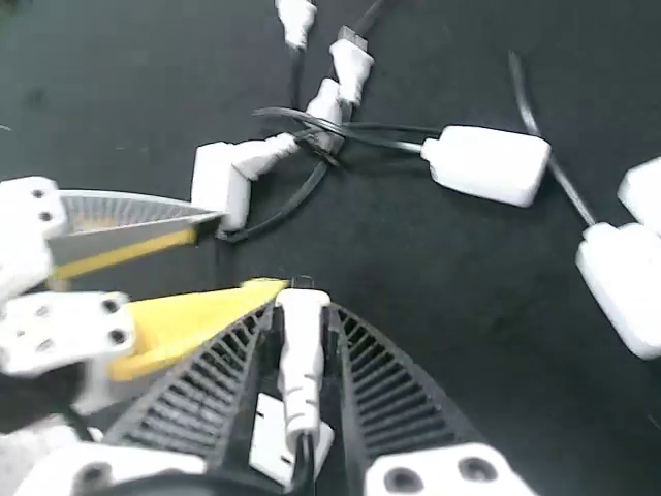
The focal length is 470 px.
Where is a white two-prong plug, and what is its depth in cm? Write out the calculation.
Position in the image: (298, 351)
Edge pixels: (280, 371), (322, 371)
Apparent size = 322 − 280 = 42 px
True size ≈ 1.1 cm
Distance = focal length × true size / apparent size = 470 × 1.1 / 42 = 12.3 cm
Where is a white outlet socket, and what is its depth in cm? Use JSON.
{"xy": [488, 163], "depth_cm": 22.6}
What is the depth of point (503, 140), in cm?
22.6
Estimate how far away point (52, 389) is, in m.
0.126
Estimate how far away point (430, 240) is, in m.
0.239
